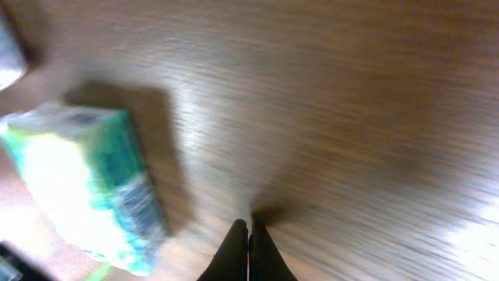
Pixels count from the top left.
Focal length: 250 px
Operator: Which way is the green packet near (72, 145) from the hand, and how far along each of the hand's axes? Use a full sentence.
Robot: Along the gripper's own axes, the green packet near (72, 145) is offset from the fingertips by 2 inches left, 1 inch up and 0 inches forward.
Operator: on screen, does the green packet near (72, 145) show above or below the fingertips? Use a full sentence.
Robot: The green packet near (72, 145) appears above the fingertips in the image.
